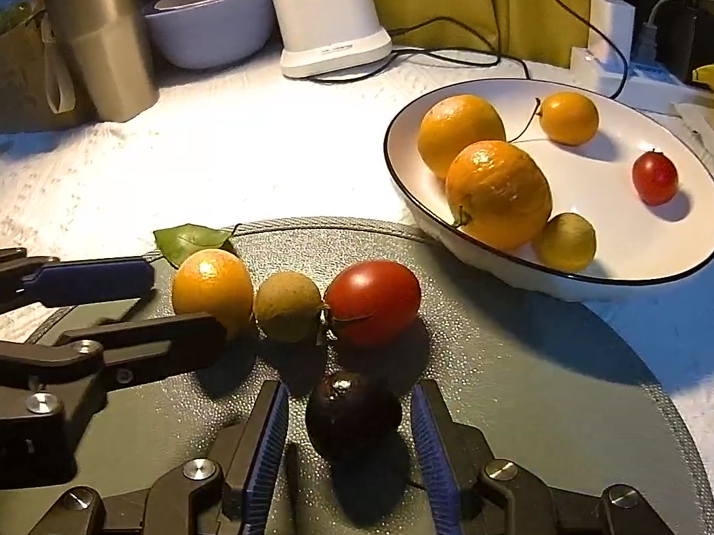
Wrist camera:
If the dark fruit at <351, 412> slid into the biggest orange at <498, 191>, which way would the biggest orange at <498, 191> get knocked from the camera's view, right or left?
right
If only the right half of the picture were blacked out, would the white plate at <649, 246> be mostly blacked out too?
yes
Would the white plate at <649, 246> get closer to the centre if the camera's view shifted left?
no
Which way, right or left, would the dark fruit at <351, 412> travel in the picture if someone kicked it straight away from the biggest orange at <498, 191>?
left
